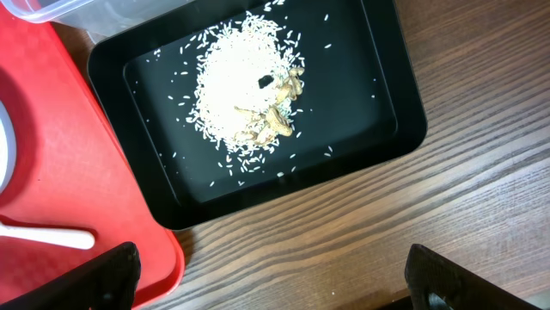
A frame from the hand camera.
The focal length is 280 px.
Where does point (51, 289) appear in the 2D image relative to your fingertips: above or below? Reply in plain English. In the 2D image, point (51, 289) is below the fingertips.
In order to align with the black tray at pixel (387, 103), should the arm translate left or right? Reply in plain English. right
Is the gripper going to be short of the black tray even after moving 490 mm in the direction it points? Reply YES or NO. NO
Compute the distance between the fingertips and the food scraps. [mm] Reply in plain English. Roughly 205 mm.
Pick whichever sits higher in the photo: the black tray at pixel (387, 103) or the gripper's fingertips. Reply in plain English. In the photo, the black tray at pixel (387, 103) appears higher than the gripper's fingertips.
